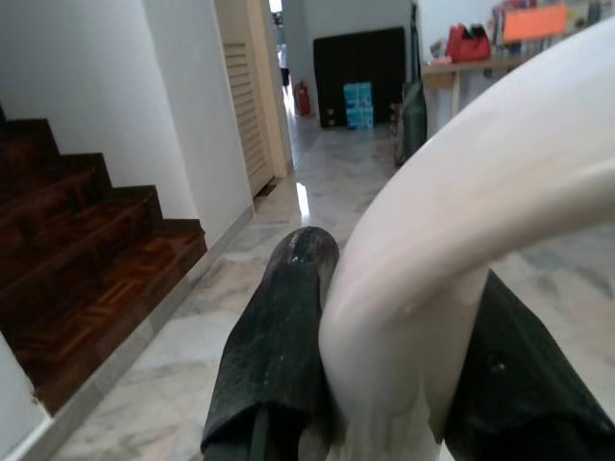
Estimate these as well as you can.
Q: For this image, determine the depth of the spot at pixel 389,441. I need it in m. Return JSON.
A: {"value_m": 0.062}
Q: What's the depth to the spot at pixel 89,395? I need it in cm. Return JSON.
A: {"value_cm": 110.1}
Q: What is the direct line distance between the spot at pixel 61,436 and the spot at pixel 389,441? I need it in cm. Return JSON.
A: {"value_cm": 127.1}
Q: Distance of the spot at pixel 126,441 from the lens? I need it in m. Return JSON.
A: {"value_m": 1.014}
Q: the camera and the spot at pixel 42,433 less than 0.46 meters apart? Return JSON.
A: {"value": false}
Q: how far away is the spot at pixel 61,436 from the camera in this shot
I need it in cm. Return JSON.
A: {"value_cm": 101.7}
